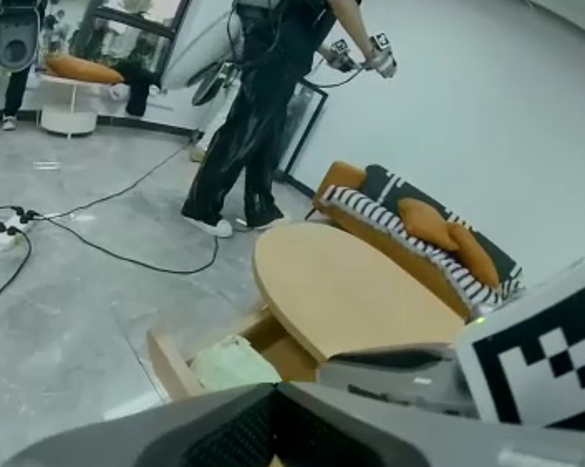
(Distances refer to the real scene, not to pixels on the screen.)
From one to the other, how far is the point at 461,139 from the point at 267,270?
2.153 meters

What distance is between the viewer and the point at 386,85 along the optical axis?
2055mm

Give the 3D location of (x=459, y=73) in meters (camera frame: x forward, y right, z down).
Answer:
(1.707, 1.383, -1.320)

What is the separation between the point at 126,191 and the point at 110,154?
55.9 centimetres

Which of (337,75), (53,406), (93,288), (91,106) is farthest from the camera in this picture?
(337,75)

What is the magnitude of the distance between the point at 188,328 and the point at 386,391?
2.319 ft

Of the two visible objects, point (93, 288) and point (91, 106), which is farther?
point (91, 106)

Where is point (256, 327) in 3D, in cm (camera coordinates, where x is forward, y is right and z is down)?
(33.8, -5.1, 13.4)

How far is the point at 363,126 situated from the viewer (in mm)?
2228

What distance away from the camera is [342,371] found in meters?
0.168

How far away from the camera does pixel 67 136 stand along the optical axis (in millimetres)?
1401

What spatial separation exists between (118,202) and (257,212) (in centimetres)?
75.5

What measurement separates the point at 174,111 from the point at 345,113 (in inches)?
70.00

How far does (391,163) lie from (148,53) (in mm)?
2594

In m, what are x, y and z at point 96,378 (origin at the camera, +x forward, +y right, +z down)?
(0.437, -0.466, 0.345)

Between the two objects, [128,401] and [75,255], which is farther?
[75,255]

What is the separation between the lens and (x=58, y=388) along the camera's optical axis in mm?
364

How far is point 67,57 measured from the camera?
115.5cm

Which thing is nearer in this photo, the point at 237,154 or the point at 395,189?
the point at 237,154

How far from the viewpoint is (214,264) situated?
1036 millimetres

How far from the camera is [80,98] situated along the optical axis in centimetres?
146.9

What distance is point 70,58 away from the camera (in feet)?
3.807

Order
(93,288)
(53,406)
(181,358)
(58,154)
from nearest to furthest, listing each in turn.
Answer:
(181,358), (53,406), (93,288), (58,154)
